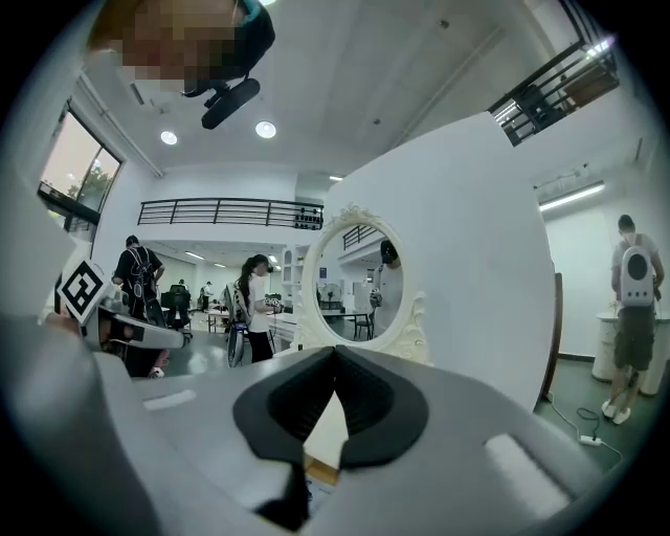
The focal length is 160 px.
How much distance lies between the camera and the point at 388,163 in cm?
126.3

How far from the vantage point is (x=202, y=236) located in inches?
138.91

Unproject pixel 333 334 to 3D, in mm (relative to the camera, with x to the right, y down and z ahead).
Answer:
(-5, 336, 742)

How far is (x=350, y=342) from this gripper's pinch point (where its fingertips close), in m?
0.668

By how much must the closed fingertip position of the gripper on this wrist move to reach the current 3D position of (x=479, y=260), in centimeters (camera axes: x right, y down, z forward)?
(64.2, -8.0, 44.0)

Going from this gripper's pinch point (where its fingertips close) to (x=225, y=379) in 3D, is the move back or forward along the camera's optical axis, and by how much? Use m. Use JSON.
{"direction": "back", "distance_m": 0.054}

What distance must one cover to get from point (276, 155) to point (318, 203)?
198.4 cm

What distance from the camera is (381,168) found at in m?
1.343

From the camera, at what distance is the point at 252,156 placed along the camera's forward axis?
12.698 ft

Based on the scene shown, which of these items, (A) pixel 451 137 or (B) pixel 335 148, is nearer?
(A) pixel 451 137

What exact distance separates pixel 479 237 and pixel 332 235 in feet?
2.316

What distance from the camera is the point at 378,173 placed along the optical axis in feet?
4.560

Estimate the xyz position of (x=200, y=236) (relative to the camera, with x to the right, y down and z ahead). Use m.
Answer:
(-3.639, -0.821, 3.509)

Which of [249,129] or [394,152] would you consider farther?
[249,129]

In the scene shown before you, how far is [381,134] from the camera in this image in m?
4.088

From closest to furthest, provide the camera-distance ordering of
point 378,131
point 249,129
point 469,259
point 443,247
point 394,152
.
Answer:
1. point 469,259
2. point 443,247
3. point 394,152
4. point 249,129
5. point 378,131

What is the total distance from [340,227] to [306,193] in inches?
180.31

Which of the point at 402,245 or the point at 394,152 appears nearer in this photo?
the point at 402,245

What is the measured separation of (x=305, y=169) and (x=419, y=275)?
5.304m

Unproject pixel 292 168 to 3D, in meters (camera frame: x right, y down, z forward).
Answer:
(-1.338, -3.145, 4.504)

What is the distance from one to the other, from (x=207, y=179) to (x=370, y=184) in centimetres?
493.0

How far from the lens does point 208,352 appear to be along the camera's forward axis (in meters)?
2.133

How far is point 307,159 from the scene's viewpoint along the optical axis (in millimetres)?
4402

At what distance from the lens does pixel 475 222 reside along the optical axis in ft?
1.862

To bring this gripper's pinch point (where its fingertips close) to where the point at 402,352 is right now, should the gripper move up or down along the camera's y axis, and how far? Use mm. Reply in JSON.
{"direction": "down", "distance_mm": 295}

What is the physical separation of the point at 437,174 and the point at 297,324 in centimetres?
118.8

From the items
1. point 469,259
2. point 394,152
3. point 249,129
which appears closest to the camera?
point 469,259
